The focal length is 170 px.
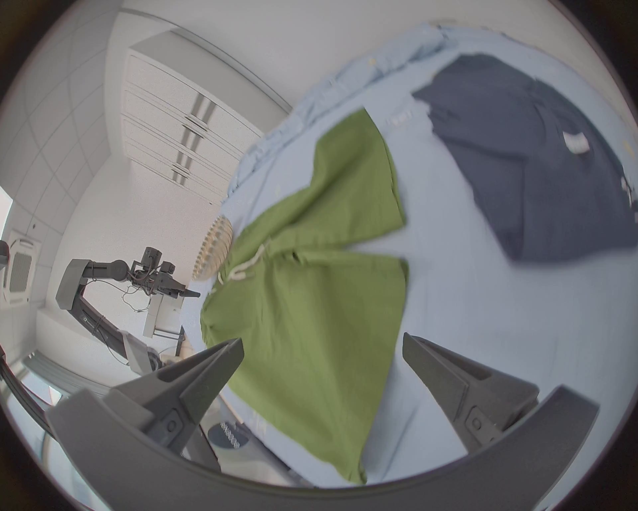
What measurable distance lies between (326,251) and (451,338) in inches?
6.58

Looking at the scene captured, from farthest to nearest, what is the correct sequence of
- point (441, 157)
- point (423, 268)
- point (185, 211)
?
point (185, 211) → point (441, 157) → point (423, 268)

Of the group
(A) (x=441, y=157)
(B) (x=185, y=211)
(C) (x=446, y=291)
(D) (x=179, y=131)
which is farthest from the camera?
(B) (x=185, y=211)

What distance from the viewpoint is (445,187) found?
0.160 metres

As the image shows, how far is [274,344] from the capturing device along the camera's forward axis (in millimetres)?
236

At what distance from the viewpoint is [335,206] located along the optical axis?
0.251m

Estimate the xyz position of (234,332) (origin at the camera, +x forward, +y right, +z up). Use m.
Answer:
(0.317, -0.174, -0.158)

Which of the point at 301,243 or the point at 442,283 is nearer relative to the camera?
the point at 442,283

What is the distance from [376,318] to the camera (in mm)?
159

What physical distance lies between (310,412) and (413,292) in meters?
0.171

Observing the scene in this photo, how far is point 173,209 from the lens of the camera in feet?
6.577

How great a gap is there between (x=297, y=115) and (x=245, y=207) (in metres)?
0.452

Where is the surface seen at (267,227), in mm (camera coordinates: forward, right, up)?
(349, -105, 59)

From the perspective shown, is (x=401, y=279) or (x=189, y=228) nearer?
(x=401, y=279)

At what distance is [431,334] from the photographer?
125 mm

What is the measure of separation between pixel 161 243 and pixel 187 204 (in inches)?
30.44

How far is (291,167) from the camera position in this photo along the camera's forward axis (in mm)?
495

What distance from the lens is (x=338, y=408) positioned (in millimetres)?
130

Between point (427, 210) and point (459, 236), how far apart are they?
0.047 meters

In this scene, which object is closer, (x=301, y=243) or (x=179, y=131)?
(x=301, y=243)

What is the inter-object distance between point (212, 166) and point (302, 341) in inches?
80.32

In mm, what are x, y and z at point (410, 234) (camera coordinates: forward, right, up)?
(173, 102, 24)

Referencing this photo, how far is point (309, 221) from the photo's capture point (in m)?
0.271
